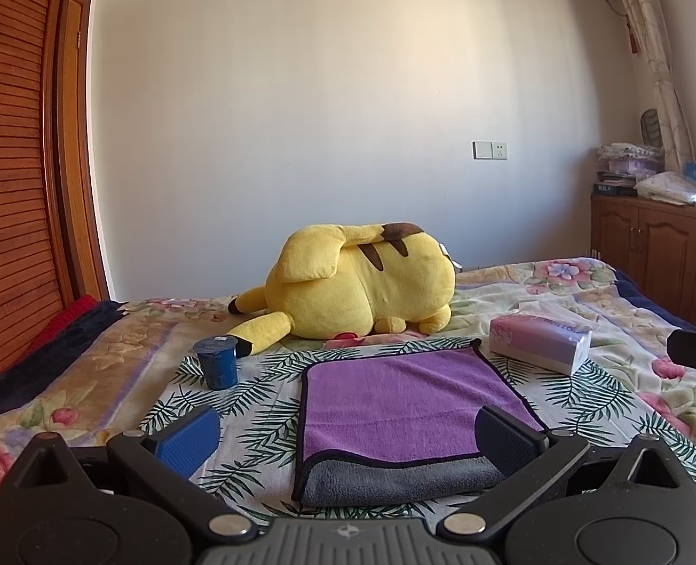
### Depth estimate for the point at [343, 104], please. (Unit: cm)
About 164.2 cm

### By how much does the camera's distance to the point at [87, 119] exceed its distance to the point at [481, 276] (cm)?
About 48.5 cm

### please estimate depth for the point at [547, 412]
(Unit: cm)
About 43.1 cm

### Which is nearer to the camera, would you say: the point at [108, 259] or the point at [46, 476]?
The point at [46, 476]

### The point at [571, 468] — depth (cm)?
About 7.1 cm

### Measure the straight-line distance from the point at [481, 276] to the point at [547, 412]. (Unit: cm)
About 65.0 cm

